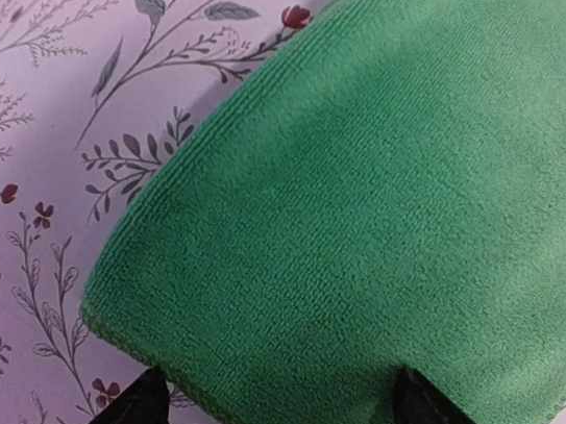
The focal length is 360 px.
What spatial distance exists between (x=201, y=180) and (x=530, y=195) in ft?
0.322

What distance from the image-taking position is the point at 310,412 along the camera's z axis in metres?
0.091

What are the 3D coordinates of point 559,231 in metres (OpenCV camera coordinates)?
(0.086, 0.006, 0.088)

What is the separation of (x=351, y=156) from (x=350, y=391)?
67 mm

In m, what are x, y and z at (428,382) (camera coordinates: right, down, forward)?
(0.038, 0.045, 0.081)

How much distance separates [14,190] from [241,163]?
11.1 cm

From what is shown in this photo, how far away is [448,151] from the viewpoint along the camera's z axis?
95 millimetres

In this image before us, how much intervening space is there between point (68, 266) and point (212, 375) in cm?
7.3

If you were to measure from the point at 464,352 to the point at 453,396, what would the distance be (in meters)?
0.014

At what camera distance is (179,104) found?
0.122m

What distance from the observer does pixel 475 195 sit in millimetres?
93

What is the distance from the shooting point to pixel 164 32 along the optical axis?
127mm

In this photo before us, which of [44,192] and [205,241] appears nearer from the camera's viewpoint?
[205,241]

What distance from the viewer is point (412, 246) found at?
0.093 m

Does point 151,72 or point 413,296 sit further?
point 151,72

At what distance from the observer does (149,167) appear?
4.74 inches

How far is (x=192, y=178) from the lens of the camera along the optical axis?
0.316 feet

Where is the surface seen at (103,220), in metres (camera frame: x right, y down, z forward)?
(-0.066, 0.003, 0.120)

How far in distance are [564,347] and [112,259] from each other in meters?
0.142

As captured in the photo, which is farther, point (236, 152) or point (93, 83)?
point (93, 83)

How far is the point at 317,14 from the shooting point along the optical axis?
12.2cm
